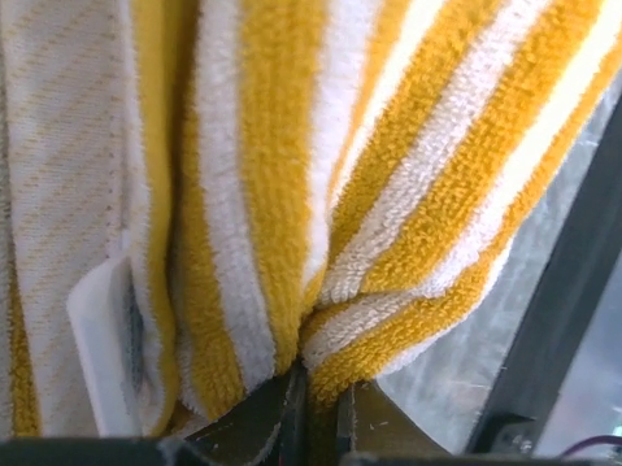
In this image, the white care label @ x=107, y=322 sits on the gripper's left.
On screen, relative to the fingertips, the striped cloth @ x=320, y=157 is higher.
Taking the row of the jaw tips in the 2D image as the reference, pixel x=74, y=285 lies above it.
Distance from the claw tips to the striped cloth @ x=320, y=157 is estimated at 7.1 centimeters.
